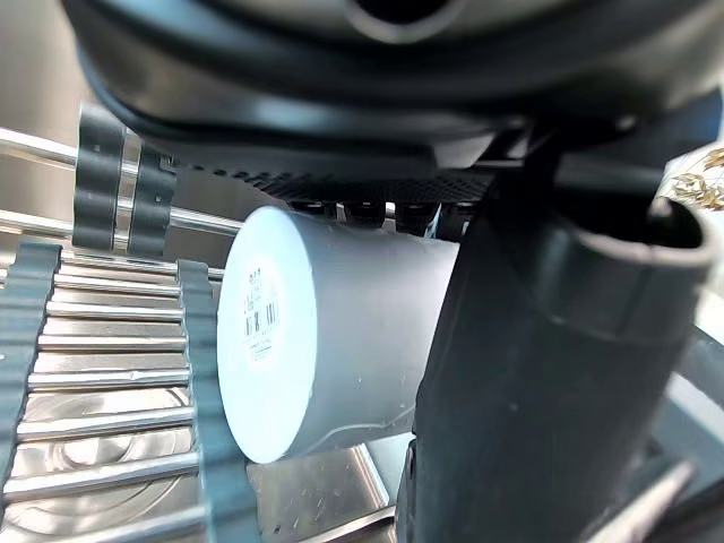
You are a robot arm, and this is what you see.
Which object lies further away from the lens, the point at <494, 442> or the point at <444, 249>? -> point at <444, 249>
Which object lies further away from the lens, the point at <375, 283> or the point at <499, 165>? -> point at <375, 283>
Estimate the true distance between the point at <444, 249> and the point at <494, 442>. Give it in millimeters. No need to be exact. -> 55
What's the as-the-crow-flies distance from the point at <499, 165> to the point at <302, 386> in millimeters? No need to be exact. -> 57
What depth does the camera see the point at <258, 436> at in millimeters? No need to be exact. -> 84
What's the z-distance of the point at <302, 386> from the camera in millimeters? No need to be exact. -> 72
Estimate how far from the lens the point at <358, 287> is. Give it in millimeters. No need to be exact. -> 77
